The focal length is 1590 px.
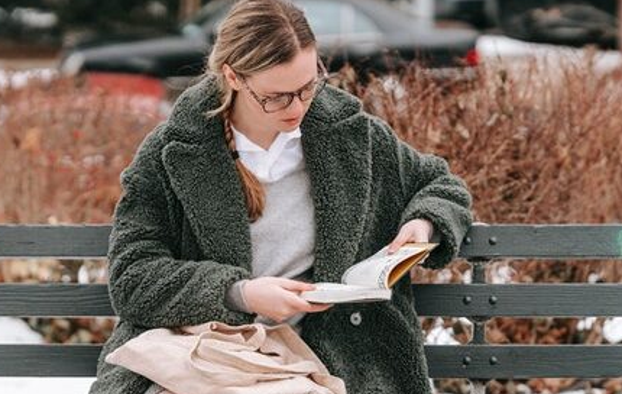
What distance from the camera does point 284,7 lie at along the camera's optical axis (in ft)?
12.5

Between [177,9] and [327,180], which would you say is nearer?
[327,180]

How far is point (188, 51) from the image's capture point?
14.1 metres

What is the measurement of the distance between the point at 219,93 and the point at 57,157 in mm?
2494

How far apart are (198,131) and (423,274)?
4.80ft

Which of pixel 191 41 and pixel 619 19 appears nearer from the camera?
pixel 191 41

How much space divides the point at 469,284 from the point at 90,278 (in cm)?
217

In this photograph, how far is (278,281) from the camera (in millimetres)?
3744

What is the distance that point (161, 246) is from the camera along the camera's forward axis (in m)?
3.95

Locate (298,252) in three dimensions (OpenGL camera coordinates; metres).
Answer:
(-0.03, -0.14, -4.00)

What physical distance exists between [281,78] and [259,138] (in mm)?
282

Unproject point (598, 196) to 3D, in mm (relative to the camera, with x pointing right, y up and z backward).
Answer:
(1009, 2, -5609)

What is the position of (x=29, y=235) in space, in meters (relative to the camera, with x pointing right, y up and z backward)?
(-0.76, -0.10, -4.29)

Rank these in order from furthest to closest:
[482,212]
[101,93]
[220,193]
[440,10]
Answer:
[440,10] > [101,93] > [482,212] > [220,193]

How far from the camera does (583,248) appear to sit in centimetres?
428

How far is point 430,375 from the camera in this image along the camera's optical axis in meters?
4.30

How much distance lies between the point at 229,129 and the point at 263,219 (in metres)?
0.24

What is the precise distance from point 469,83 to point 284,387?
219 cm

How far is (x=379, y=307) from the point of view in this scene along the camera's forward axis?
4.01 m

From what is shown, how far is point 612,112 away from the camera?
566cm

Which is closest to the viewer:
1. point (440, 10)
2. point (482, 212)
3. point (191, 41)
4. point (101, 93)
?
point (482, 212)

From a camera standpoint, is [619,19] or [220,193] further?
[619,19]

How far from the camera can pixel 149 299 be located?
3.84 m
